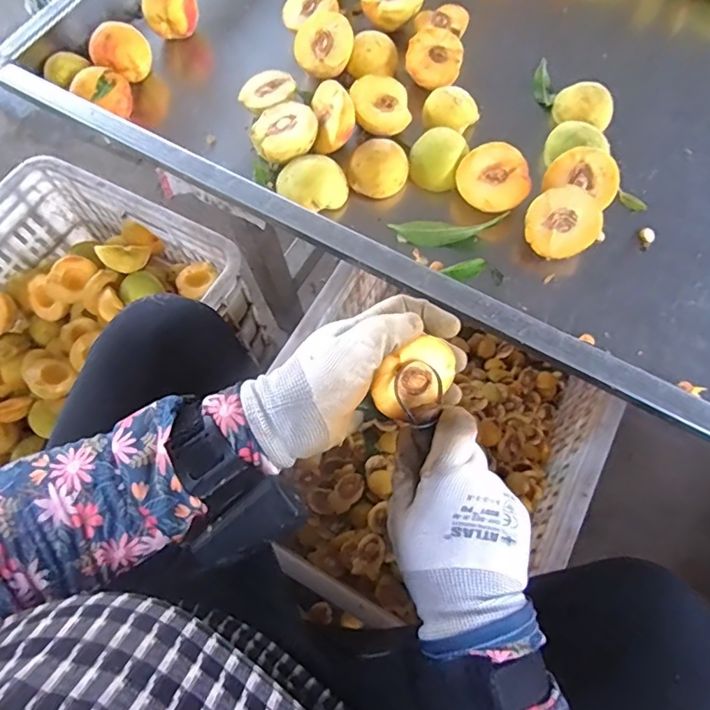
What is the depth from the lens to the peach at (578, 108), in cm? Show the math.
Edges: (551, 107), (614, 106)
Actual size across the line of sight ≈ 6.3 cm
Size in the image = √((614 − 551)² + (107 − 106)²) = 63 px
Focal length ≈ 510 px
Depth = focal length × actual size ÷ size in the image = 510 × 6.3 ÷ 63 = 51.0 cm
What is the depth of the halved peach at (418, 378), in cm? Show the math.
Edges: (420, 336), (420, 421)
Actual size across the line of sight ≈ 5.8 cm
Size in the image = 421 − 336 = 85 px
Depth = focal length × actual size ÷ size in the image = 510 × 5.8 ÷ 85 = 34.8 cm
